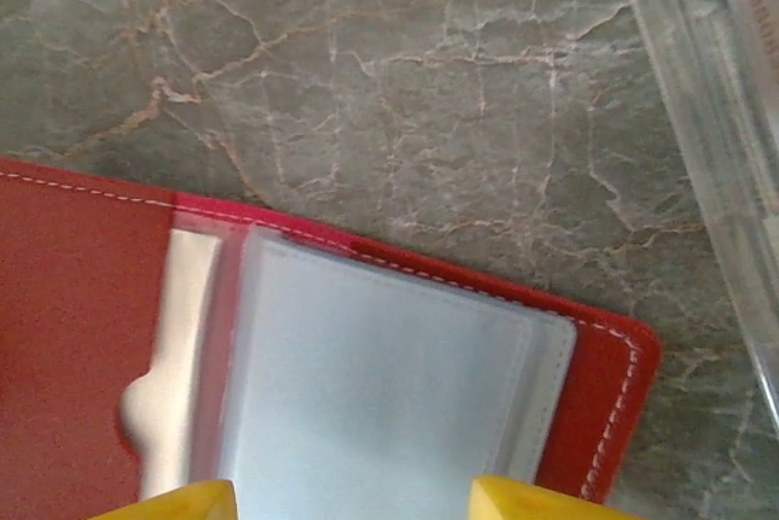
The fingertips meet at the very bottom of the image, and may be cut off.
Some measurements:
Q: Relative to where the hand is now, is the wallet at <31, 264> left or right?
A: left
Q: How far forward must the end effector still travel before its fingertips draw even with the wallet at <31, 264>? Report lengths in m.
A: about 0.043m
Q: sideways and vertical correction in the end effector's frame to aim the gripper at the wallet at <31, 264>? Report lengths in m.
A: left: 0.070m and up: 0.025m
